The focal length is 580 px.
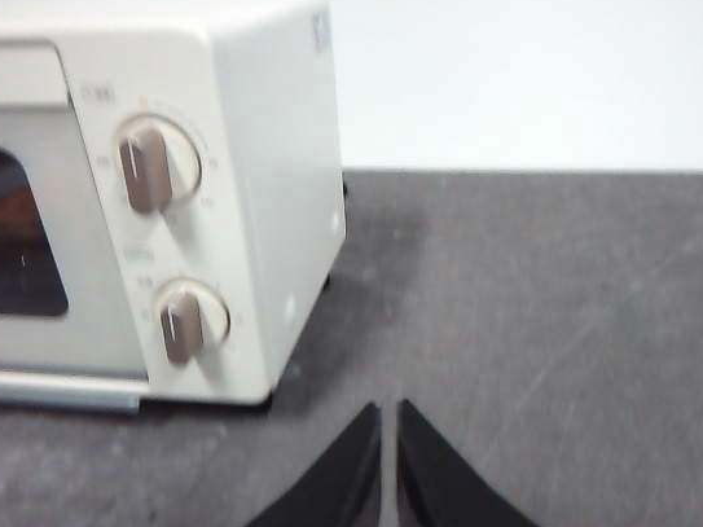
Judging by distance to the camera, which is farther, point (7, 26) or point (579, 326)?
point (579, 326)

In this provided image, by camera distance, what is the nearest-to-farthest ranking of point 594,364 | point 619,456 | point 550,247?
point 619,456, point 594,364, point 550,247

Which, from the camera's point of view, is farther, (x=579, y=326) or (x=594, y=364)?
(x=579, y=326)

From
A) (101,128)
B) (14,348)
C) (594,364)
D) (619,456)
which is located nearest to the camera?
(101,128)

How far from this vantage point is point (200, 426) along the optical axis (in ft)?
1.078

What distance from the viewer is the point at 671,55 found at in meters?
0.610

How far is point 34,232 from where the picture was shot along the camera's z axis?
28.1cm

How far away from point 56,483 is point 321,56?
0.284 metres

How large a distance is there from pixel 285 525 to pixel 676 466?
273mm

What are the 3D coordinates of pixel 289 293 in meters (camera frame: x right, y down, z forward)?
(-0.034, 0.017, 0.325)

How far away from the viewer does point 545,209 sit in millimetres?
586

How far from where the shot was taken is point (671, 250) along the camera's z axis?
1.598ft

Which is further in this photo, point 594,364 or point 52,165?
point 594,364

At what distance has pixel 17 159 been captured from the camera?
26.4cm

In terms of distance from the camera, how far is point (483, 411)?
32.4cm

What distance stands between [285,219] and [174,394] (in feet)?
0.354

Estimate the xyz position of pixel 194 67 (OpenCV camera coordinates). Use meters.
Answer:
(-0.059, -0.074, 0.229)

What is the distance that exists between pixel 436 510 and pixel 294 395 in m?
0.278

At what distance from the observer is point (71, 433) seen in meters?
0.330

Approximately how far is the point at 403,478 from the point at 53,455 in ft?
0.912

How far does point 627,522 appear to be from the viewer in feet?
0.829

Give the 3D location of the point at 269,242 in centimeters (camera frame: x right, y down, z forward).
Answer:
(-4.0, -1.0, 29.0)

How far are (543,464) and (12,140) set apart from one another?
11.24 inches
